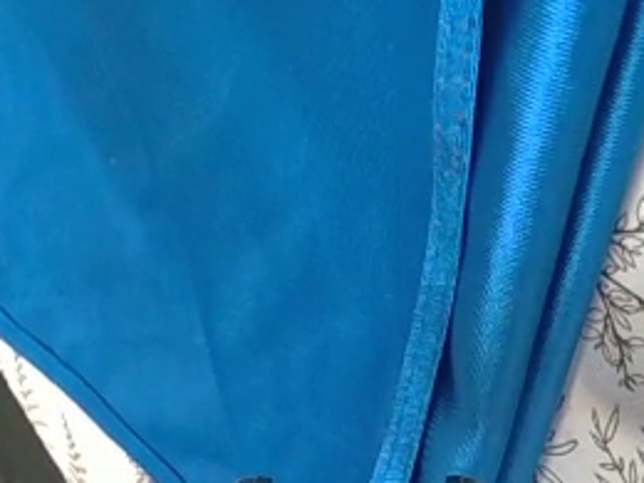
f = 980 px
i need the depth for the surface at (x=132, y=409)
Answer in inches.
11.5 inches or so.
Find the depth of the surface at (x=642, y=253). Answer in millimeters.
148 millimeters.
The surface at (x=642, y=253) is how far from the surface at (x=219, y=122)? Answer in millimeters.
Estimated: 106 millimeters.
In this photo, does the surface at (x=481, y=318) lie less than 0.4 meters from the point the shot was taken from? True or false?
true
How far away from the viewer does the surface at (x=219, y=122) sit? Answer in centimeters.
I'd estimate 22.1 centimeters.
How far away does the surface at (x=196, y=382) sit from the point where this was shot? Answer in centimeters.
The camera is 26.1 centimeters from the surface at (x=196, y=382).
